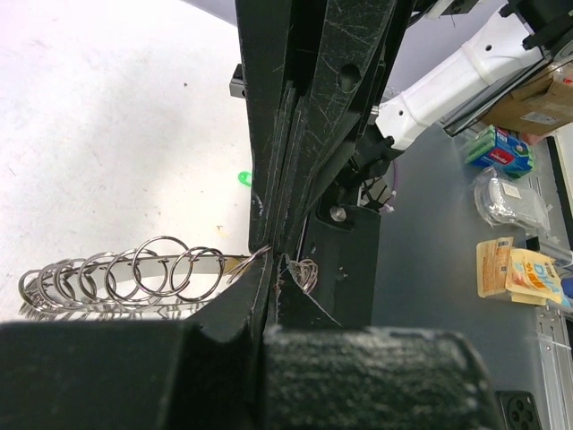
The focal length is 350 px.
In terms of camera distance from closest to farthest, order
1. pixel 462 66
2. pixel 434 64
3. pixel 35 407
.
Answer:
pixel 35 407, pixel 462 66, pixel 434 64

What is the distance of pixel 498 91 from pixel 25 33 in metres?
0.840

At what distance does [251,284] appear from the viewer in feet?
0.340

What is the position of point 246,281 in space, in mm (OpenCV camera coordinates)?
(-11, 19, 106)

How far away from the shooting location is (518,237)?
0.744 meters

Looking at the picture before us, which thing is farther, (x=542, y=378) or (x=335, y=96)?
(x=542, y=378)

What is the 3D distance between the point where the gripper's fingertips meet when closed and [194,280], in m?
0.349

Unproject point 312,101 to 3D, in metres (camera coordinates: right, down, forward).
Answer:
(0.011, -0.044, 0.132)

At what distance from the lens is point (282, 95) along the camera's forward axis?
0.134m

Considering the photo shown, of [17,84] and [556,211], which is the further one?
[556,211]

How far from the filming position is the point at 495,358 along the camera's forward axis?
0.611 metres

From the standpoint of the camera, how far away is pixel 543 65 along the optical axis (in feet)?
2.107

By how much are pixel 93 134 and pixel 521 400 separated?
0.794 meters

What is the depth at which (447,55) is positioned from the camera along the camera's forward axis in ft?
2.317

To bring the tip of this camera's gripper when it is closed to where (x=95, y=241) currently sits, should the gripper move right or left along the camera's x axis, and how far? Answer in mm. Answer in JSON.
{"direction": "left", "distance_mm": 237}

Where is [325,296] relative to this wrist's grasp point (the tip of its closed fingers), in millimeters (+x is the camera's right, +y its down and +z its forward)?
(67, 101, 386)

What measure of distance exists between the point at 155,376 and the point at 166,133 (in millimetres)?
559

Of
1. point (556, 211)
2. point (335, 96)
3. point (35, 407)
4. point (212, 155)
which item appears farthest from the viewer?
point (556, 211)

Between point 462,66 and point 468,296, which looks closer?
point 462,66

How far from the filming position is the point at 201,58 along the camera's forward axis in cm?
62.8

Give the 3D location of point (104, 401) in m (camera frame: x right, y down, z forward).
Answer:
(-0.015, 0.015, 0.030)

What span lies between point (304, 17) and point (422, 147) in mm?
701

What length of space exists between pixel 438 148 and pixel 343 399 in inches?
33.09

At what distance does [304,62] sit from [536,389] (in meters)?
0.749

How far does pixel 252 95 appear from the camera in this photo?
0.445 feet

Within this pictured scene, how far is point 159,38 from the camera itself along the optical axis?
61.1 centimetres

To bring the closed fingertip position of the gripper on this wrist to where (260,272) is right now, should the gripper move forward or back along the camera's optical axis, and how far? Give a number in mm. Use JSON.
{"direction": "back", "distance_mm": 35}
